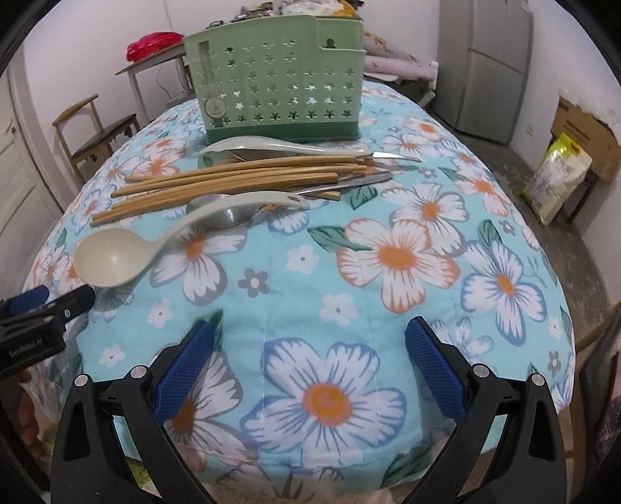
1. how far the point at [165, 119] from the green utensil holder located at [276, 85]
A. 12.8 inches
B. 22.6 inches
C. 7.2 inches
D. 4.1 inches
A
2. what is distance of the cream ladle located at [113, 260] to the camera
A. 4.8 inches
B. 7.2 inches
A
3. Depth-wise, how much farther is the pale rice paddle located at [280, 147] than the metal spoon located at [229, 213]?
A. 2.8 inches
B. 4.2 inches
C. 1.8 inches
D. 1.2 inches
C
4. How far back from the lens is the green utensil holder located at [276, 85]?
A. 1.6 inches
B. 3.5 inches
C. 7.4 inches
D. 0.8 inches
C
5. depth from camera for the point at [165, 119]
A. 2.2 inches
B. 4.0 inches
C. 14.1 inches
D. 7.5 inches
C
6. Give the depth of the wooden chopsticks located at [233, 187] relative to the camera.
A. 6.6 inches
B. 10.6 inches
A
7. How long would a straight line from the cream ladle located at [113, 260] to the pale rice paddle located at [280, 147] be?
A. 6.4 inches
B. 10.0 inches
A
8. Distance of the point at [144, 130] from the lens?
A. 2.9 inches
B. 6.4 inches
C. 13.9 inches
C
